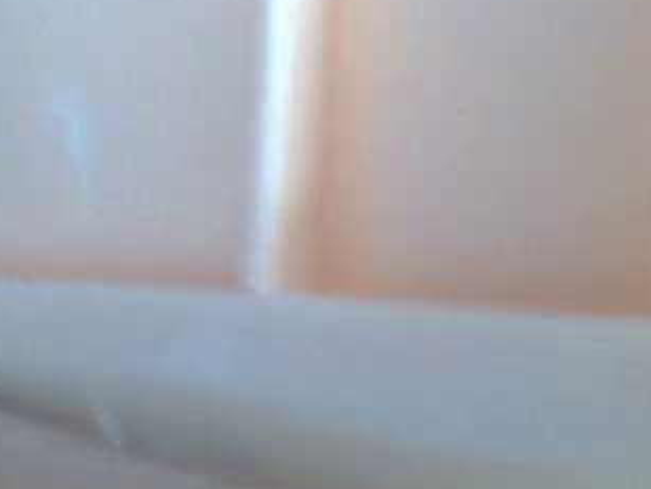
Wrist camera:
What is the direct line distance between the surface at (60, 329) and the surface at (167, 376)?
Roughly 12 mm in a straight line.
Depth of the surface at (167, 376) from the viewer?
75 mm.
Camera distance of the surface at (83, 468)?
About 82 mm.
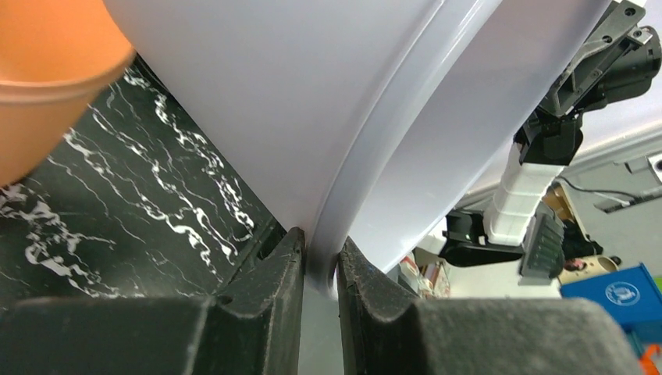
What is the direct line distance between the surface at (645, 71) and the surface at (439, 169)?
Roughly 283 mm in a straight line.
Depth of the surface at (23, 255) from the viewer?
370 mm.
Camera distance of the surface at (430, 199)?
About 264 mm.
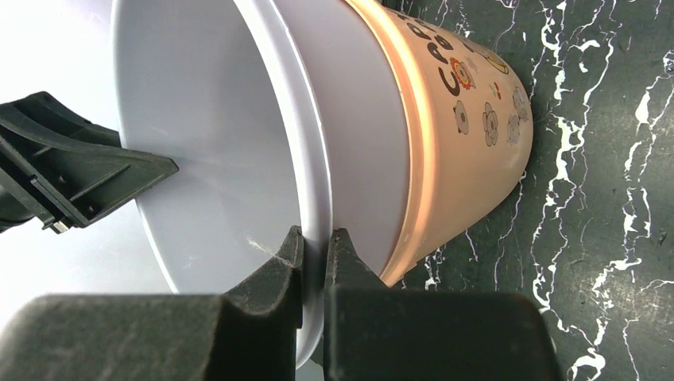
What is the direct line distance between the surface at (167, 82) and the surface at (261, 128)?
Roughly 78 mm in a straight line.
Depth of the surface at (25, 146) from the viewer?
242 mm.
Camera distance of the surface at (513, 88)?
About 308 mm.
